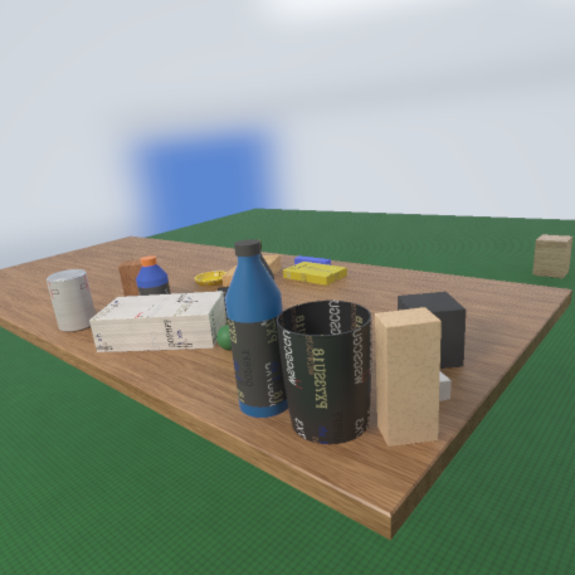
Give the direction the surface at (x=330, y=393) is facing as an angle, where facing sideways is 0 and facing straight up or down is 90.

About 3°

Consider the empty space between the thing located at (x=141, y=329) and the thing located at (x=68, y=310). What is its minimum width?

About 2.6in

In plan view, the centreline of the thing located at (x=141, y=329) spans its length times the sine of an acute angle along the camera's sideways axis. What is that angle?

About 84°

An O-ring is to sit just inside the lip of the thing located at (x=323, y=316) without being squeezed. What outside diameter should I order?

About 3.9in

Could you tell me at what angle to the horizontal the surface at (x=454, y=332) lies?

About 90°

